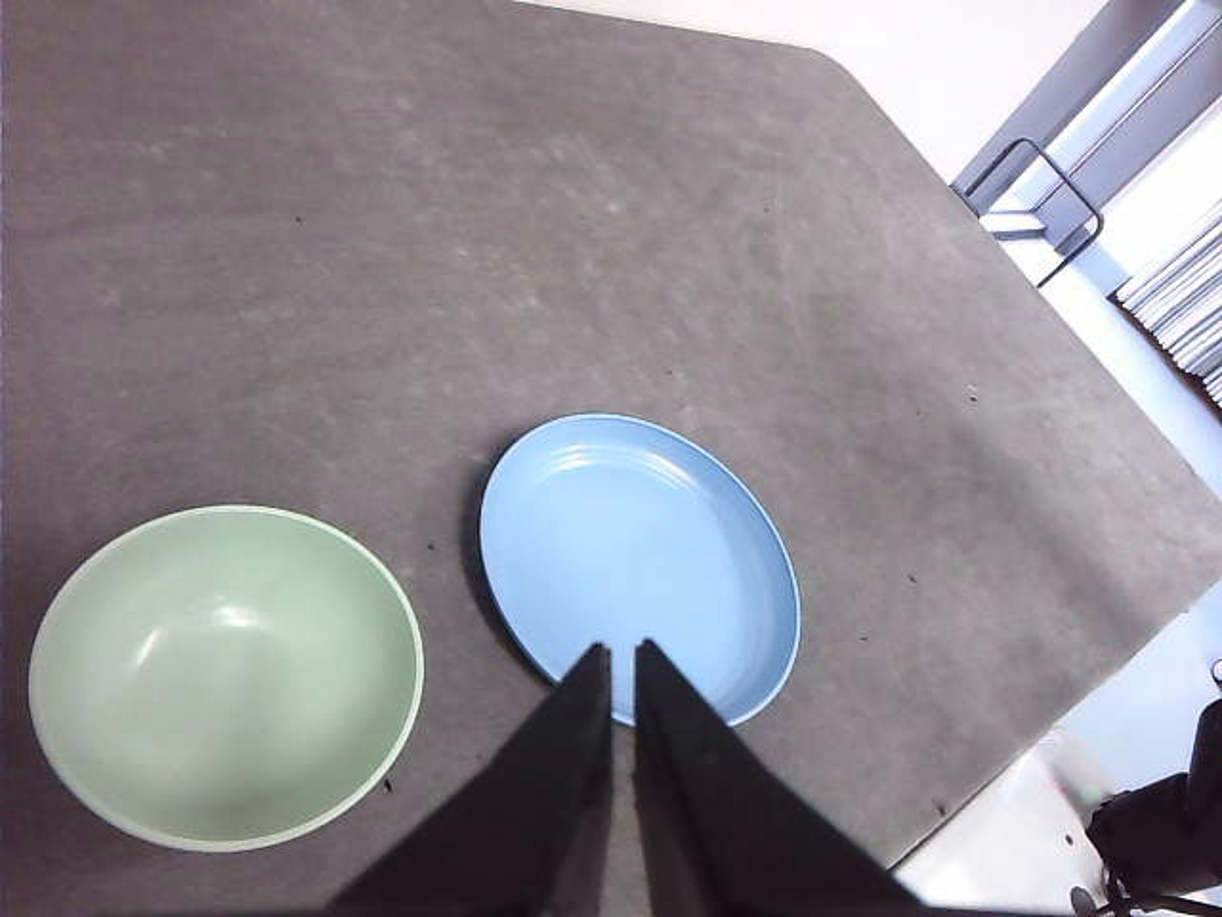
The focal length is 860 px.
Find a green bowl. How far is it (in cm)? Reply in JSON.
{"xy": [226, 667], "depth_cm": 38.4}
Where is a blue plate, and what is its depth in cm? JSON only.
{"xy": [621, 535], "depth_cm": 51.5}
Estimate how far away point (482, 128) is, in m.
0.71
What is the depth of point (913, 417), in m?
0.75
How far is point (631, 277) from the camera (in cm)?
68.2
